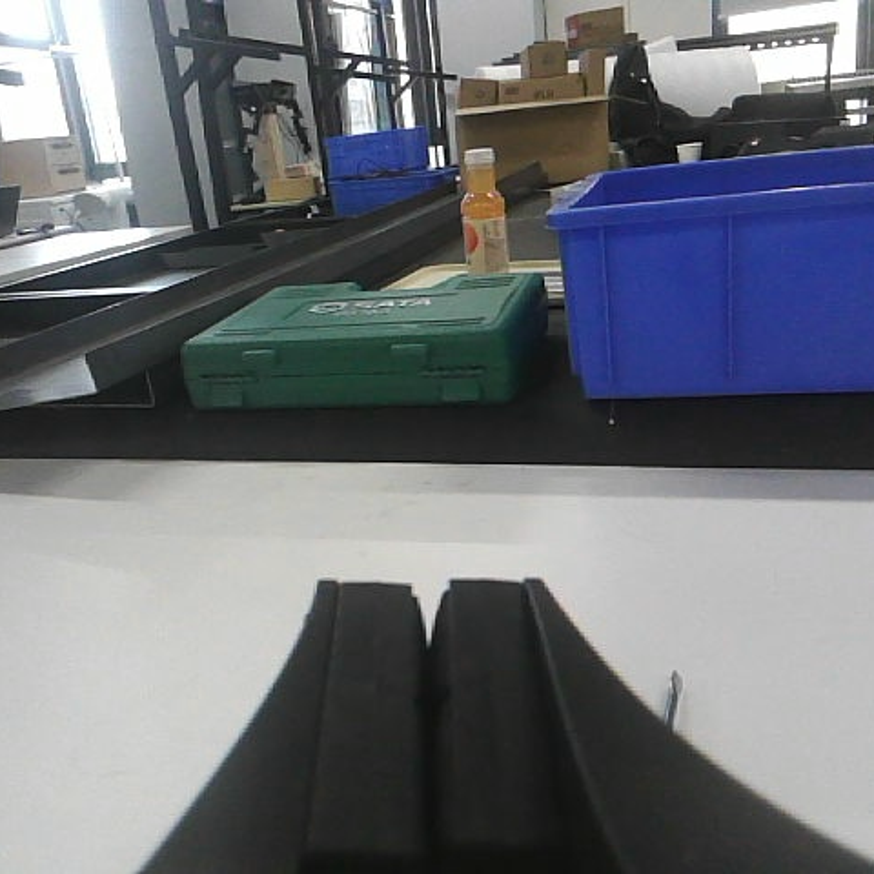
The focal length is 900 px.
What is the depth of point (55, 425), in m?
0.990
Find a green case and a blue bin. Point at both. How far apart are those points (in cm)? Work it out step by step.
Green case: at (457, 341), depth ≈ 82.9 cm
Blue bin: at (838, 268), depth ≈ 71.6 cm
Offset in the image plane ≈ 29.9 cm
Depth offset = 82.9 - 71.6 = 11.3 cm
Straight-line distance = √(offset in the image plane² + depth offset²) = √(29.9² + 11.3²) = 32.0 cm
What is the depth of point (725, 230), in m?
0.726
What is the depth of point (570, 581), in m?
0.599
